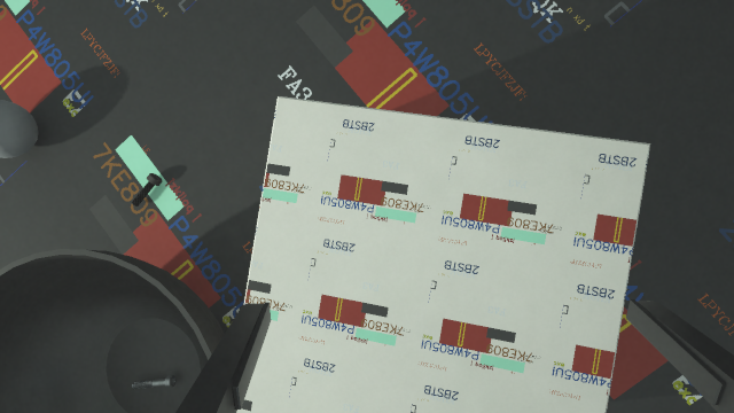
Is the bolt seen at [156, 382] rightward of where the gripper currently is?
No
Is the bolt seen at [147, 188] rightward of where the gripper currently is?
No
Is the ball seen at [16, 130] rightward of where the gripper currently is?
No
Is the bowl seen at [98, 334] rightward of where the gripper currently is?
No
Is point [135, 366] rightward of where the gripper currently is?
No
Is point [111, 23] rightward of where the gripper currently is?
No
